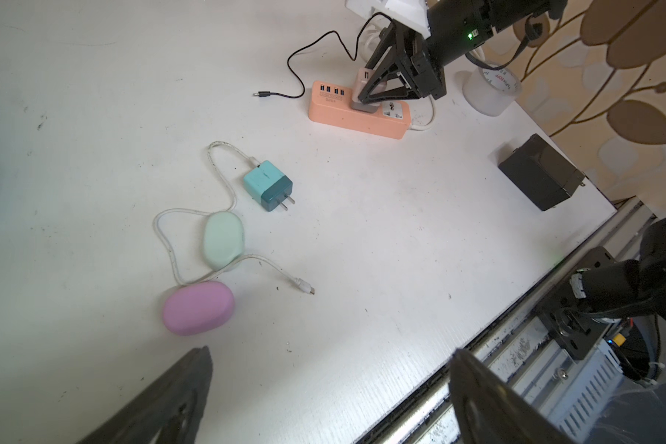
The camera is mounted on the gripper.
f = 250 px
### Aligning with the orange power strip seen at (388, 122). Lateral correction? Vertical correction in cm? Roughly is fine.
9 cm right, 4 cm up

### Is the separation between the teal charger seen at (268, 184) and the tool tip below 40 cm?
yes

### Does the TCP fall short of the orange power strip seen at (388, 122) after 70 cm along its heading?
no

